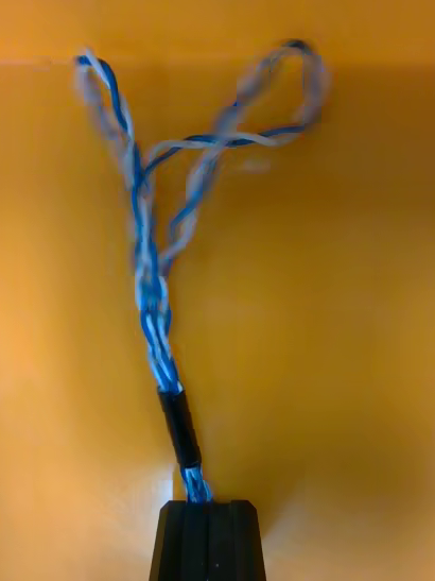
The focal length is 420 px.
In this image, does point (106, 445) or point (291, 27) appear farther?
point (106, 445)

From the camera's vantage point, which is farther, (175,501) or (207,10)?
(175,501)

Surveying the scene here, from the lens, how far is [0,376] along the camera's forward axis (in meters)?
0.102

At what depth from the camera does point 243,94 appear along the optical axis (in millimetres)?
80

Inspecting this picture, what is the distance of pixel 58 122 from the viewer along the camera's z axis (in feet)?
0.284

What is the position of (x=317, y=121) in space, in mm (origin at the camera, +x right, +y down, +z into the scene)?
(18, -31, 79)

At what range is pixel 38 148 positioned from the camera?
3.47 inches

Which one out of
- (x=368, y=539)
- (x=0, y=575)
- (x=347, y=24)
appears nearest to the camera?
(x=347, y=24)

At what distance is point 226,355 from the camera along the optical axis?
0.092 m

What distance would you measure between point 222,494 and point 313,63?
9.4 centimetres

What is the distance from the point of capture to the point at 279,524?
0.098 m

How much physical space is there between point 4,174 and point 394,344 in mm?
90

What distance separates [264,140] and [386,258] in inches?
1.28

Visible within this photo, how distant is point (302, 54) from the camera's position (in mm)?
77

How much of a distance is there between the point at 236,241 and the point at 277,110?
0.084 ft

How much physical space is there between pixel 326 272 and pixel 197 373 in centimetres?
3.5

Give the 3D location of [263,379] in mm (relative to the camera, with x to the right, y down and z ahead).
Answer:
(10, 20, 91)

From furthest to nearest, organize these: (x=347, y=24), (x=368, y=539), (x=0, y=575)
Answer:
(x=0, y=575)
(x=368, y=539)
(x=347, y=24)

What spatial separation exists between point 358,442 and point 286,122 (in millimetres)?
68

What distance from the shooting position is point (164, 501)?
0.336ft

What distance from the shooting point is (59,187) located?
0.293ft

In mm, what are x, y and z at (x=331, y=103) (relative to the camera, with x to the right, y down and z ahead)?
(21, -34, 78)

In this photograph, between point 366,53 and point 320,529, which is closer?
point 366,53
